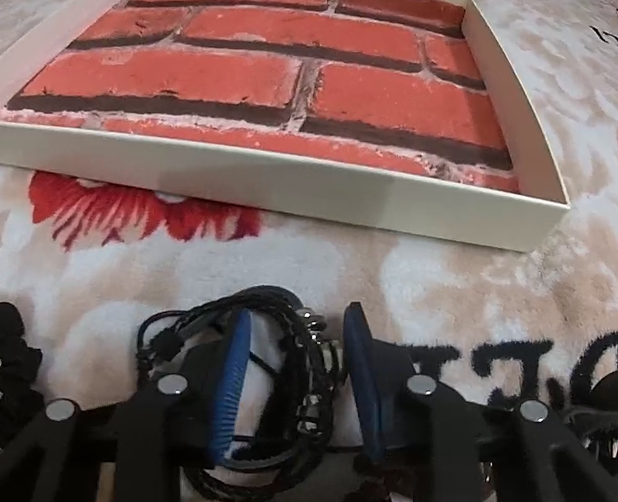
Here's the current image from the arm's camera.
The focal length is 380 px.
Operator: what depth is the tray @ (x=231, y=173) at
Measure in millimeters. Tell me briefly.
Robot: In this image, the depth of the tray @ (x=231, y=173) is roughly 140 millimeters.
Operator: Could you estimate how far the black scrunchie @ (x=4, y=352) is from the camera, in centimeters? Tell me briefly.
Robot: In this image, the depth of the black scrunchie @ (x=4, y=352) is roughly 10.0 centimeters.
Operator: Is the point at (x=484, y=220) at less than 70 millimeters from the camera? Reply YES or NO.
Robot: NO
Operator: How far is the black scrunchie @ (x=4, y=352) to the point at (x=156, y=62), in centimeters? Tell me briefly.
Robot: The black scrunchie @ (x=4, y=352) and the point at (x=156, y=62) sit about 19.9 centimeters from each other.
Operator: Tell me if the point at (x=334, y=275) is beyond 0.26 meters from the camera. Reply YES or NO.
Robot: NO
